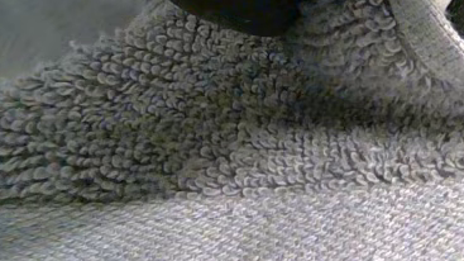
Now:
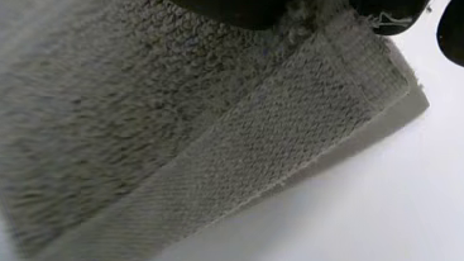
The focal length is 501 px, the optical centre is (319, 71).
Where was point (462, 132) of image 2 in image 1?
out of view
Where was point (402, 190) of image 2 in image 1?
out of view
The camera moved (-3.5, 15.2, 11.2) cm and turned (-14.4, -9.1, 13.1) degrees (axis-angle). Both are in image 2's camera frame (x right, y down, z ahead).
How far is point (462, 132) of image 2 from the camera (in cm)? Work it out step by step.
Same point in image 1: out of view, so can't triangulate
Depth ≈ 39.5 cm
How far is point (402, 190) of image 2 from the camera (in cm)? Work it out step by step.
Same point in image 1: out of view, so can't triangulate
Depth ≈ 32.9 cm
